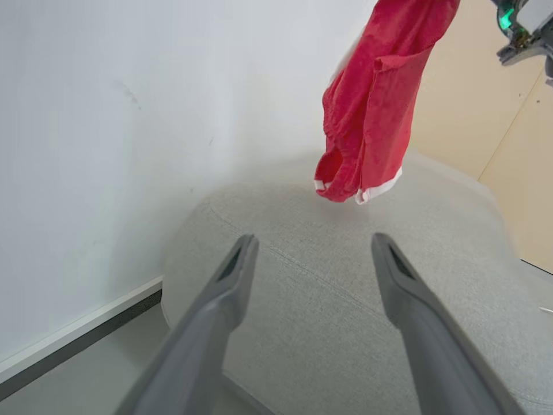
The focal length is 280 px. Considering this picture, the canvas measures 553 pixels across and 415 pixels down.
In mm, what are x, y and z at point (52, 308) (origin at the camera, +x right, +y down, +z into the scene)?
(-321, 146, 423)

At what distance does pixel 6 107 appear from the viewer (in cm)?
29.2

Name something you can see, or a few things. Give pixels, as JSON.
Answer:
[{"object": "grey seat", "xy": [341, 277]}]

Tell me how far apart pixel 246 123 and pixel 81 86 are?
12.39 inches

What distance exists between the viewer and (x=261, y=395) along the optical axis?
14.49 inches

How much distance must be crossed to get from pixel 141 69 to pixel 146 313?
46.5 centimetres

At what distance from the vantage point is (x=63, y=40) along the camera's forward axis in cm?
30.7

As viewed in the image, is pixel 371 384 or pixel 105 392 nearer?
pixel 371 384

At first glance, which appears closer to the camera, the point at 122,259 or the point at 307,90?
the point at 122,259

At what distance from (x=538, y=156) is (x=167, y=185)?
150.5 centimetres

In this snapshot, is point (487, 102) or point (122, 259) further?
point (487, 102)

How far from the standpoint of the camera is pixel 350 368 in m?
0.301

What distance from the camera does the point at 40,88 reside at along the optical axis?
0.309 metres

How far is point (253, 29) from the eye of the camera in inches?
20.15

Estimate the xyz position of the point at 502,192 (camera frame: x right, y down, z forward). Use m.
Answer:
(1.084, -0.074, 1.232)

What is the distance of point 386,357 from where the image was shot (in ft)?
0.948

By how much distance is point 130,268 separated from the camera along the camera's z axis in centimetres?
51.8

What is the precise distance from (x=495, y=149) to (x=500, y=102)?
0.205 m
